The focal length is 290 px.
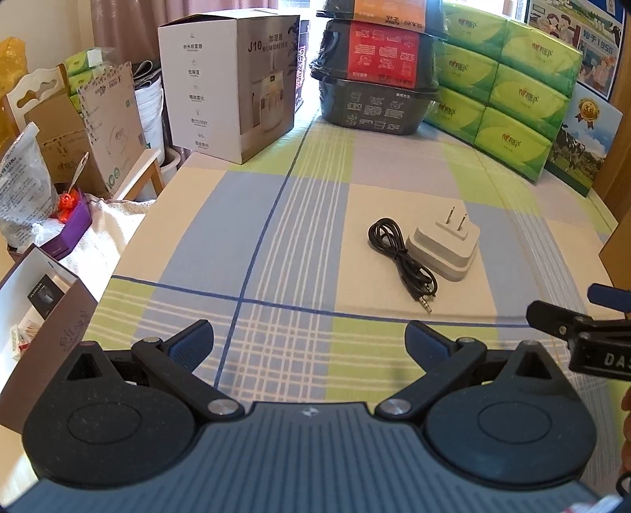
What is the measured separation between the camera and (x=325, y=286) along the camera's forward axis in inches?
9.21

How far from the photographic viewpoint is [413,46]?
1.075ft

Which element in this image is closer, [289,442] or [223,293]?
[289,442]

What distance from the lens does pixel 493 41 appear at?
308mm

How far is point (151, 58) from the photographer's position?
3.532 feet

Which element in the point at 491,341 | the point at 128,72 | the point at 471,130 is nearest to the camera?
the point at 491,341

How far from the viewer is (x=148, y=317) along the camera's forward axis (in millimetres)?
202

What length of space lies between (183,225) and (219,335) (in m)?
0.13

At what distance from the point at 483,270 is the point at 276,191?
0.759ft

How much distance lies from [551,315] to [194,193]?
1.149ft

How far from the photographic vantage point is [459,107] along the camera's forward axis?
423 mm

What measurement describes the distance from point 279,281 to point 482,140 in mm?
432

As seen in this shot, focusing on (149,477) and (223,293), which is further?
(223,293)

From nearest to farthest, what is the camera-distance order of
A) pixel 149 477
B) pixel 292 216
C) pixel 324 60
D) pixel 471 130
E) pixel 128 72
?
pixel 149 477, pixel 292 216, pixel 324 60, pixel 471 130, pixel 128 72

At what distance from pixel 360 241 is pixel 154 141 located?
1289mm

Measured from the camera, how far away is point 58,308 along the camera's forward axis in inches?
14.03

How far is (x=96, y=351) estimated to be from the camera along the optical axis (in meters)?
0.07

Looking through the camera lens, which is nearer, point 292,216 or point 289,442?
point 289,442

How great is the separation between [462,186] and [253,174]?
27.3cm

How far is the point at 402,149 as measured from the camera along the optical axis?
406 millimetres

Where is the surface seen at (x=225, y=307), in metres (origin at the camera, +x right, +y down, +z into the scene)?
(-0.063, 0.043, 0.215)

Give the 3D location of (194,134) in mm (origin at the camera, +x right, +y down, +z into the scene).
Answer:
(-151, -153, 346)

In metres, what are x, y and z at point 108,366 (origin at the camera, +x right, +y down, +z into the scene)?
(-0.060, 0.034, 0.068)
